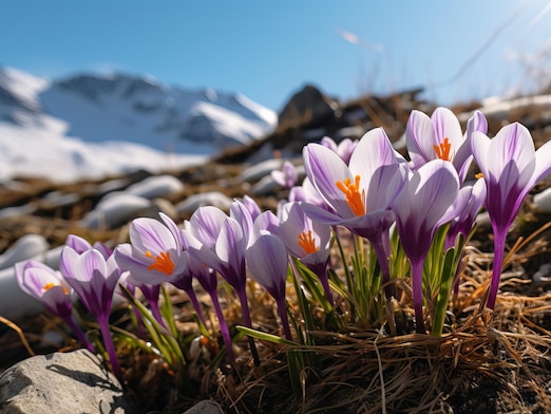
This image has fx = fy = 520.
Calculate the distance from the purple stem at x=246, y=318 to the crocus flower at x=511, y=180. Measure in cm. 16.7 cm
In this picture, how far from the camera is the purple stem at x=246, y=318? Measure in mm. 306 mm
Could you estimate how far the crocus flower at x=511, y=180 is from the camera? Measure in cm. 26.1 cm
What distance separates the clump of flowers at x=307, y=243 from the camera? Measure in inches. 11.3 in
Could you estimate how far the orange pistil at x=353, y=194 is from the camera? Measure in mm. 259 mm
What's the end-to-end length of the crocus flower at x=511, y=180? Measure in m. 0.092 m
